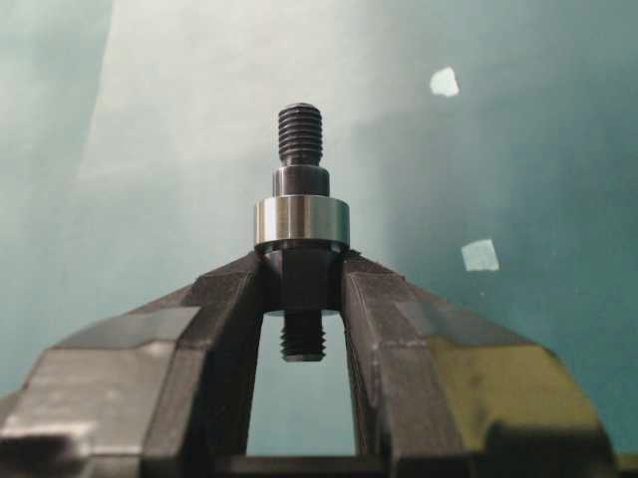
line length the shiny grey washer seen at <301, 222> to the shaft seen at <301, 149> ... 0.019 m
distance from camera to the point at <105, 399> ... 0.071 m
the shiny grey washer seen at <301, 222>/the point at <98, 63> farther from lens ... The point at <98, 63>
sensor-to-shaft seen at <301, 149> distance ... 0.160 m
